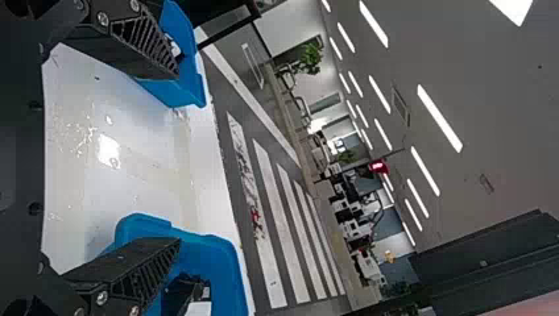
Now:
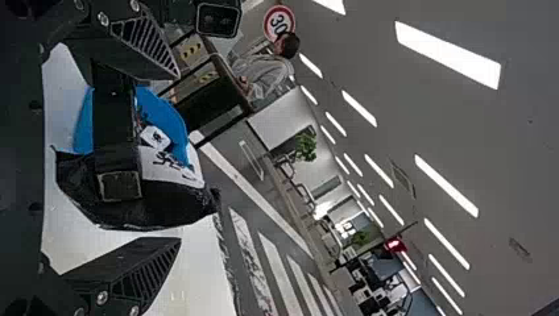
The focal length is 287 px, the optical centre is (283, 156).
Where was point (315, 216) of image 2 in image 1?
[309, 130]
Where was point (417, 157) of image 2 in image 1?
[420, 87]
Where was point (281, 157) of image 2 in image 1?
[283, 66]
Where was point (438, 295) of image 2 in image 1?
[406, 214]
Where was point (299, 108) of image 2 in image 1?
[310, 13]
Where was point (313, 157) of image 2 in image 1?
[316, 70]
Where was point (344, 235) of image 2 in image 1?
[334, 151]
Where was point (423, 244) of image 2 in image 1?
[405, 169]
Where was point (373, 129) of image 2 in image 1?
[384, 51]
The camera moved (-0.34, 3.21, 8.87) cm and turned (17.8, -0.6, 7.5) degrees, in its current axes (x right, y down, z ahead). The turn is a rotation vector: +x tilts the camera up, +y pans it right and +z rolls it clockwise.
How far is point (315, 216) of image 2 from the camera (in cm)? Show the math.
Match in image 1: (309, 130)
Lens distortion: small
Without the rotation = (309, 130) rotated by (-17.8, 0.6, -7.5) degrees = (315, 217)
Parallax in y = 217 - 216 = 1 px, too small to triangulate
Depth ~ 823.3 cm
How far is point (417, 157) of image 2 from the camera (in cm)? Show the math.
Match in image 1: (420, 87)
Lens distortion: small
Without the rotation = (420, 87) rotated by (-17.8, 0.6, -7.5) degrees = (415, 160)
Parallax in y = 160 - 157 = 3 px, too small to triangulate
Depth ~ 483.8 cm
